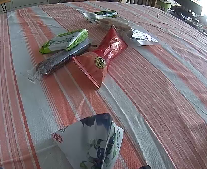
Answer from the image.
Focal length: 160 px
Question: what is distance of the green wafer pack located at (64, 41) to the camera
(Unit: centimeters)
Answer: about 19.9 cm

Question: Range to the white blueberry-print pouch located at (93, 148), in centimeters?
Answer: about 8.3 cm

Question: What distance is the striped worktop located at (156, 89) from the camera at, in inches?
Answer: about 7.5 in

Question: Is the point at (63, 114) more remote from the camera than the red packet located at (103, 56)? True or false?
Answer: false

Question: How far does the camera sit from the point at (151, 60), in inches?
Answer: about 9.6 in

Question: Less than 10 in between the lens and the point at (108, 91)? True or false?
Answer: true

